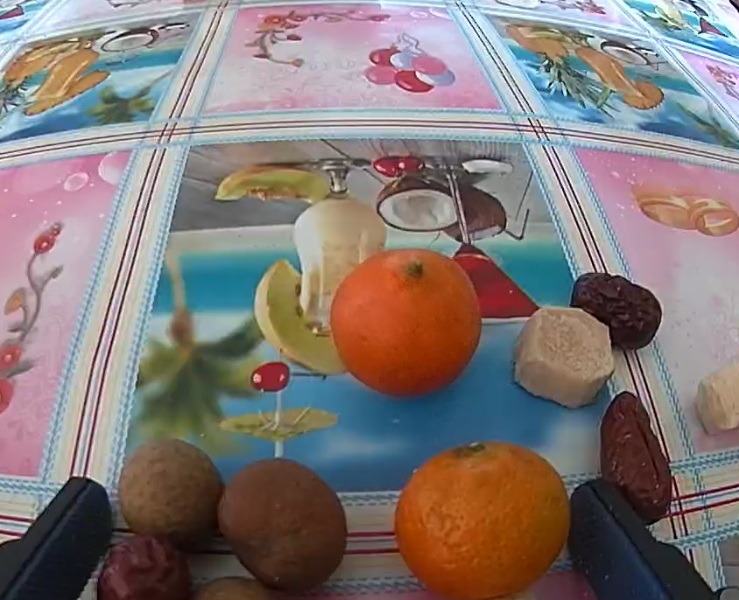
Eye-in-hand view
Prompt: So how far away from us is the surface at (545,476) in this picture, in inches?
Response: It's about 3.5 inches away.

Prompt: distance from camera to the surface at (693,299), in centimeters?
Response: It's 15.3 centimeters away.

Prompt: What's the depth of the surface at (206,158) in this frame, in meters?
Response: I'd estimate 0.180 meters.

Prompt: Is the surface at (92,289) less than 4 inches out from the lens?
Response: no

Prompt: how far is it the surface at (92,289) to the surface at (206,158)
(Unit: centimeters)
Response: ~6.4 centimeters

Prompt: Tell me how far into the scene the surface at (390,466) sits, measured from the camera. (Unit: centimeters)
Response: Approximately 11.6 centimeters.

